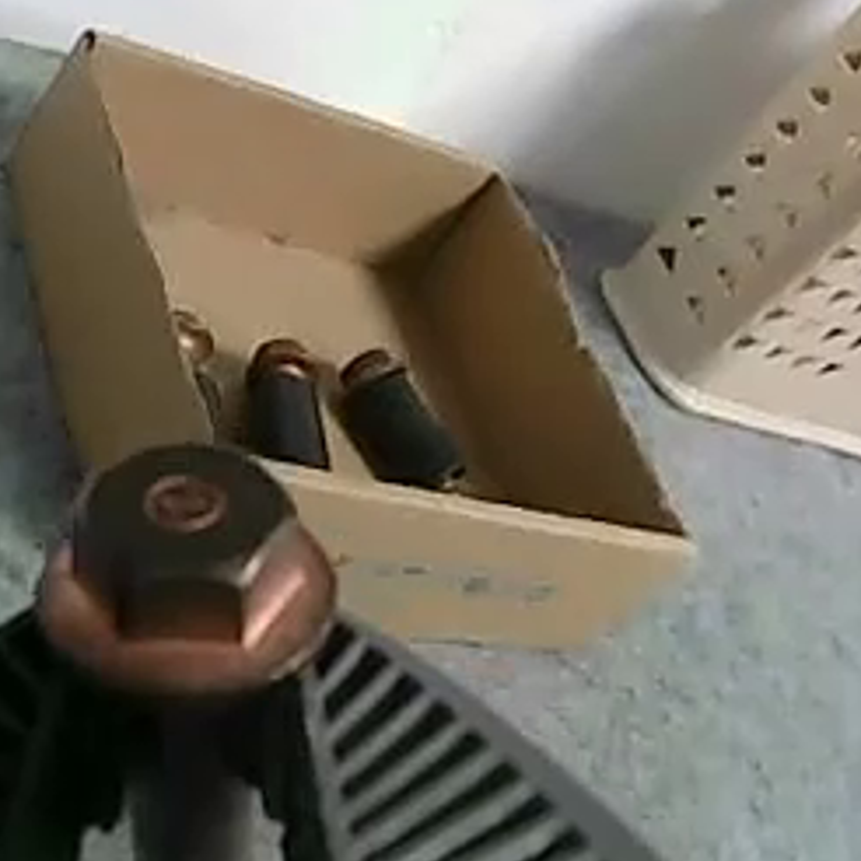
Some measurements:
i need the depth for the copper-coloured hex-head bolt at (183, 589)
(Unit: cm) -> approx. 11.2 centimeters
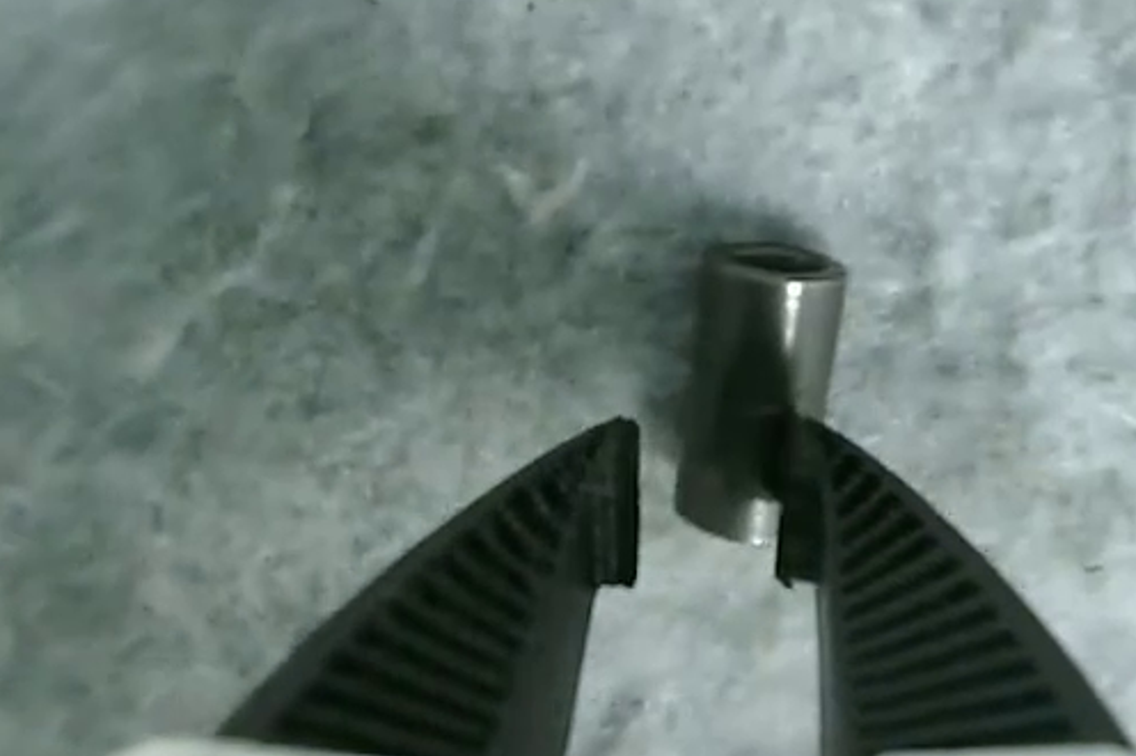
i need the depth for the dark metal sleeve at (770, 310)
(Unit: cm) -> approx. 11.8 centimeters
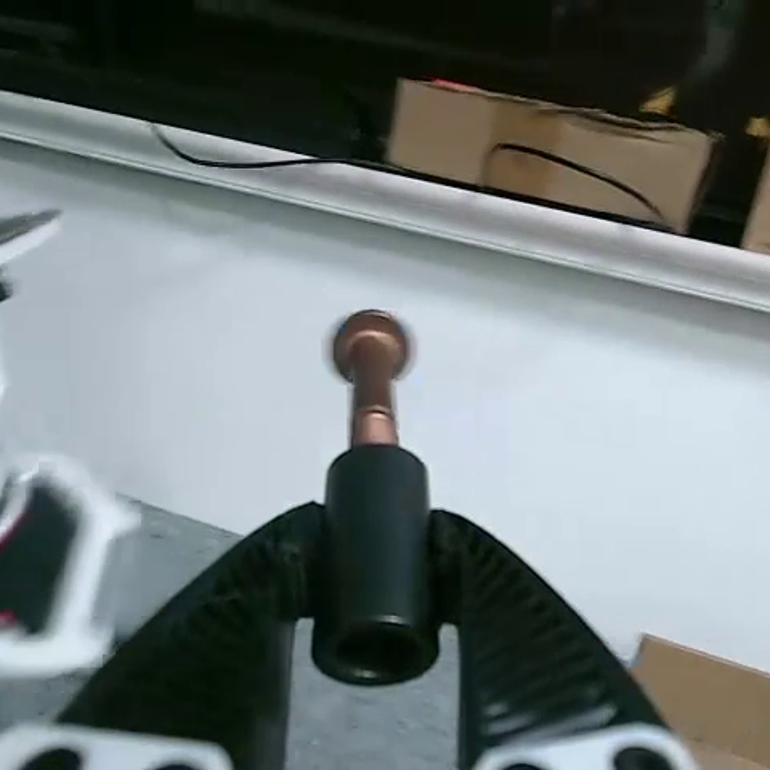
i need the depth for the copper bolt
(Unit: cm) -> approx. 14.5 centimeters
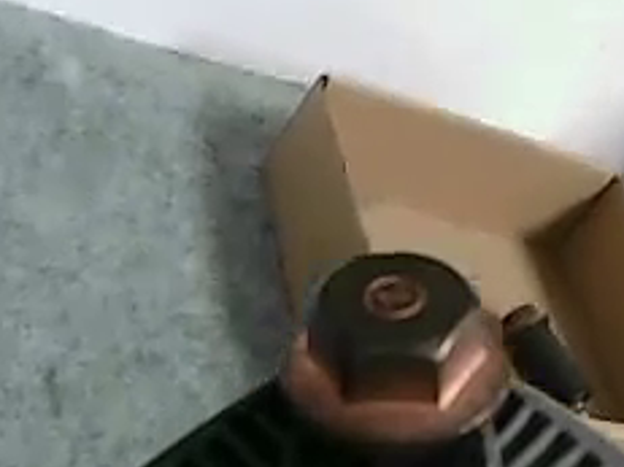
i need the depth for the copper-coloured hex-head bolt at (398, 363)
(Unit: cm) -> approx. 11.3 centimeters
